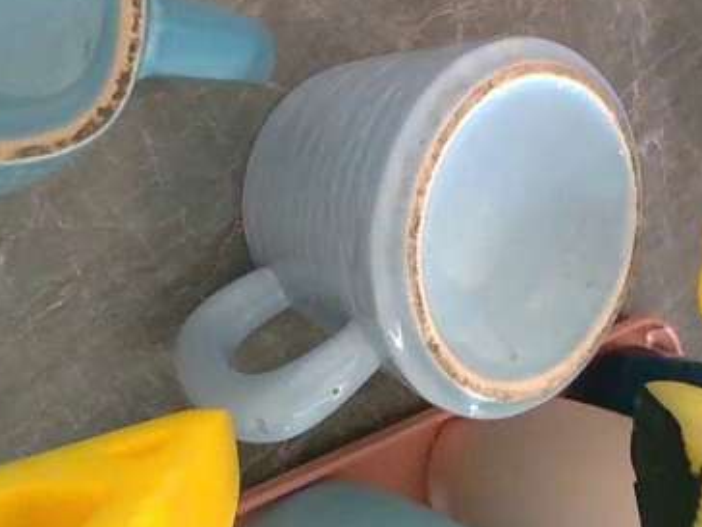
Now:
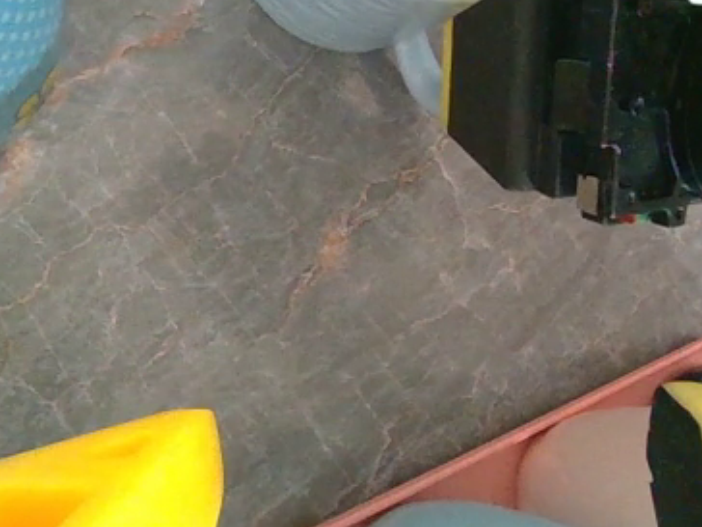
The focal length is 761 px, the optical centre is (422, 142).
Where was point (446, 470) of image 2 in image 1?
[364, 446]
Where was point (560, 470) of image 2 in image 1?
[483, 458]
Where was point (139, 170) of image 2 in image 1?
hidden
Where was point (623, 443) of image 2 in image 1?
[559, 446]
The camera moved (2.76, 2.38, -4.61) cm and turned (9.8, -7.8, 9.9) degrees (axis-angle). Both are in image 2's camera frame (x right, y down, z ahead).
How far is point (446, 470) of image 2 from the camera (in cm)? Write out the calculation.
Same point in image 1: (364, 446)
Lens distortion: small
With the camera's turn undone = (364, 446) rotated by (-9.8, 7.8, -9.9) degrees = (537, 608)
Shift in y = 608 − 470 = 138 px
Pixels from centre = 608 − 142 = 466 px
Depth = (focal length × move down − pixels from centre × move ahead) / shift = (761 × 2.38 − 466 × (-4.61)) / 138 = (1811.18 − (-2148.26)) / 138 = 3959.44 / 138 = 28.7 cm
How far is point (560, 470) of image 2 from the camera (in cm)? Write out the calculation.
Same point in image 1: (483, 458)
Lens distortion: small
With the camera's turn undone = (483, 458) rotated by (-9.8, 7.8, -9.9) degrees = (672, 608)
Shift in y = 608 − 470 = 138 px
Pixels from centre = 608 − 142 = 466 px
Depth = (focal length × move down − pixels from centre × move ahead) / shift = (761 × 2.38 − 466 × (-4.61)) / 138 = (1811.18 − (-2148.26)) / 138 = 3959.44 / 138 = 28.7 cm
